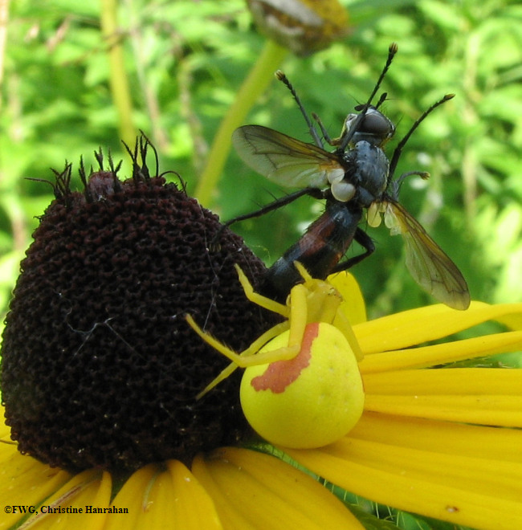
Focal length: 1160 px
Question: Teleop here, how wide is the black fly @ (347, 197) so I can set the jaws? Give it in centimetres. Leave out the unit.
Answer: 1.3

Question: how far away is the black fly @ (347, 197) from the camera in this shot
Give it in centimetres. Leave out the unit.
Answer: 5.6

Question: How far from the black fly @ (347, 197) is the yellow crab spider @ (299, 368)? Give it in centimetres. Leave out the unit.
Answer: 1.1

